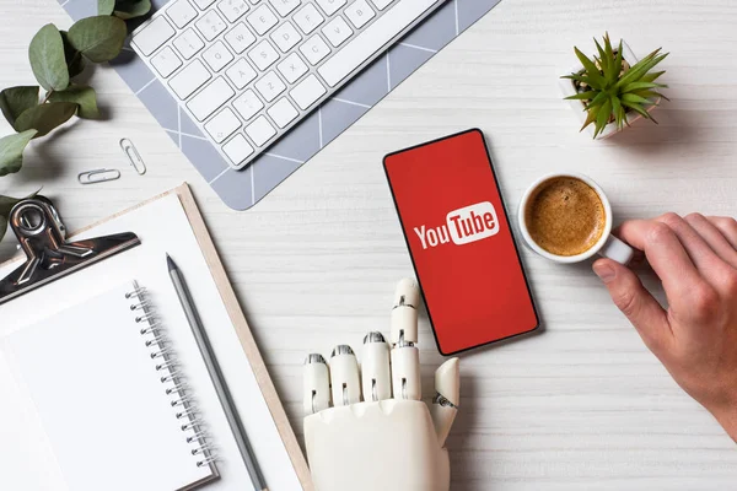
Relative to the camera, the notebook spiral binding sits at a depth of 74 centimetres.
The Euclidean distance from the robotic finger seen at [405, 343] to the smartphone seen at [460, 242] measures 9 centimetres.
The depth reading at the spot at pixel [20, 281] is 75 centimetres.
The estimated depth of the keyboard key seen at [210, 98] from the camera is 76 centimetres.
